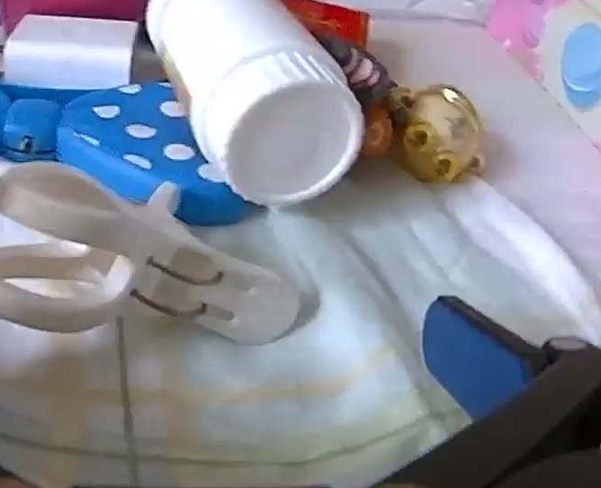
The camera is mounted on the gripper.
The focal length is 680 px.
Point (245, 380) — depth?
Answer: Close to 16.9 centimeters.
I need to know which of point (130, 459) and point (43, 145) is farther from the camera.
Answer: That would be point (43, 145).
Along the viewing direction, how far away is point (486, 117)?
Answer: Approximately 33.6 centimeters.
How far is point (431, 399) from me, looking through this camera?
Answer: 17.1 centimeters.
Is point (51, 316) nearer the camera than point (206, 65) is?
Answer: Yes
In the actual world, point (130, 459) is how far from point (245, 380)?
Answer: Roughly 3.8 centimeters.
